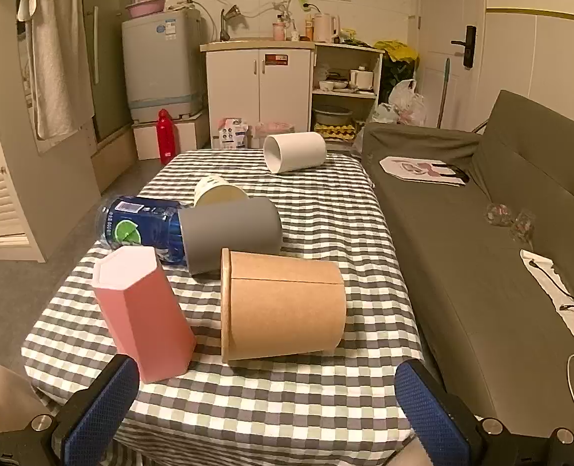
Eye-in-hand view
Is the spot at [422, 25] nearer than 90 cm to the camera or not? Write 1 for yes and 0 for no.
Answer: 0
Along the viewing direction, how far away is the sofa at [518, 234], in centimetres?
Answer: About 79.7 cm
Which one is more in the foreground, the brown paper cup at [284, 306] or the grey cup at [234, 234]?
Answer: The brown paper cup
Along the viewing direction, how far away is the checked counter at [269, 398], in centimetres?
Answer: About 20.4 cm
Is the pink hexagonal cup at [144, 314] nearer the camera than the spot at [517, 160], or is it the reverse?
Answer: The pink hexagonal cup at [144, 314]
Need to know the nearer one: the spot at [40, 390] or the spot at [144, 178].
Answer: The spot at [40, 390]
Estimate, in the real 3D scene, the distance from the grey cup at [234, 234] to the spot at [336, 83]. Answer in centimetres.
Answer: About 211.0 cm
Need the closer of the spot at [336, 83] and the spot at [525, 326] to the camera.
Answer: The spot at [525, 326]
